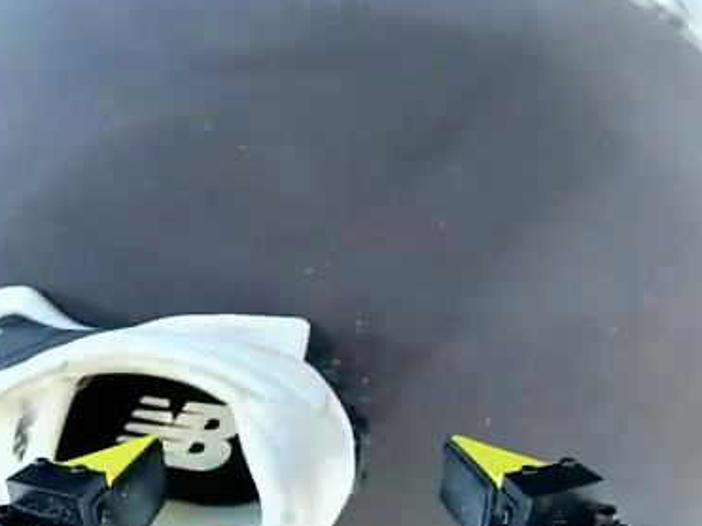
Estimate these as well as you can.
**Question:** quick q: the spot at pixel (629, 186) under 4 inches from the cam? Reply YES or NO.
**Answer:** NO.

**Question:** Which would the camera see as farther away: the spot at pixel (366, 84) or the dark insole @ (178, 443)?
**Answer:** I'd go with the spot at pixel (366, 84).

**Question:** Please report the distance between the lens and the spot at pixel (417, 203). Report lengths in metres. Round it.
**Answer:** Approximately 0.21 metres.

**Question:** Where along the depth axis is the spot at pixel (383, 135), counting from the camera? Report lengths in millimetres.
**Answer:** The camera is 209 millimetres from the spot at pixel (383, 135).

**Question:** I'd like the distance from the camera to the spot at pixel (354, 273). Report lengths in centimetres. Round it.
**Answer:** Roughly 20 centimetres from the viewpoint.

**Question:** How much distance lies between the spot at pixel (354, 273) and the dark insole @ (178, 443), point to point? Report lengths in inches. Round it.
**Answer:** About 5 inches, straight-line.

